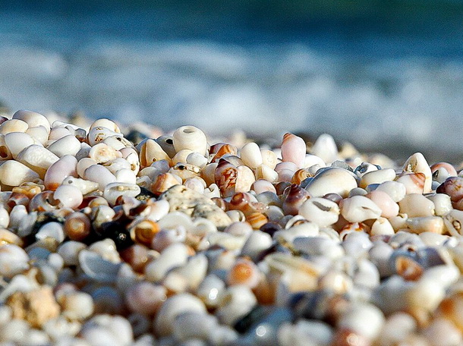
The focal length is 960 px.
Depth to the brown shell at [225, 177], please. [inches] 11.3
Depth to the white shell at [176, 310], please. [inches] 8.3
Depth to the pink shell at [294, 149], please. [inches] 12.5
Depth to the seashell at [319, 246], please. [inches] 9.1
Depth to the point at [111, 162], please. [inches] 11.3
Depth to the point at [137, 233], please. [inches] 9.4
